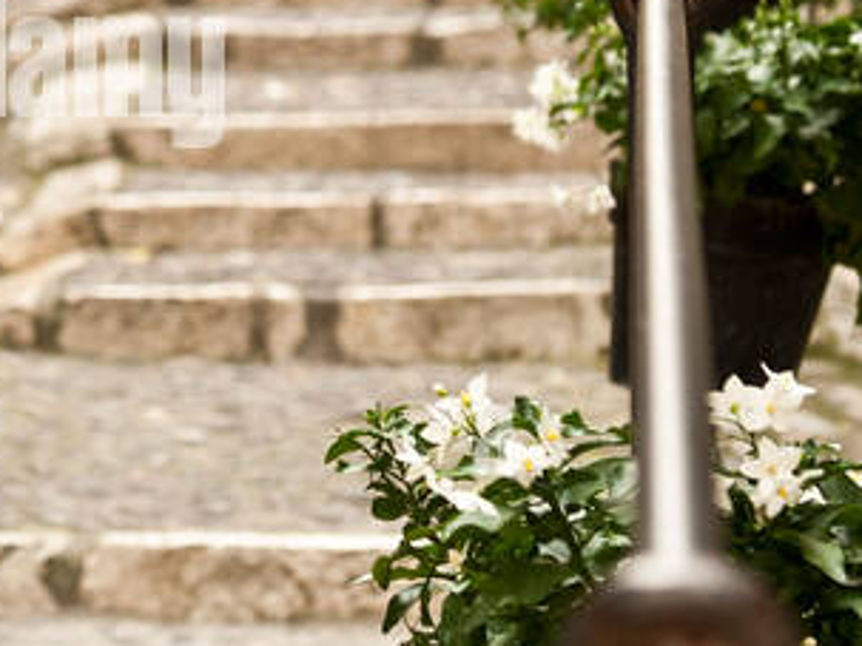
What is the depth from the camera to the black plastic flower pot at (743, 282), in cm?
297.1
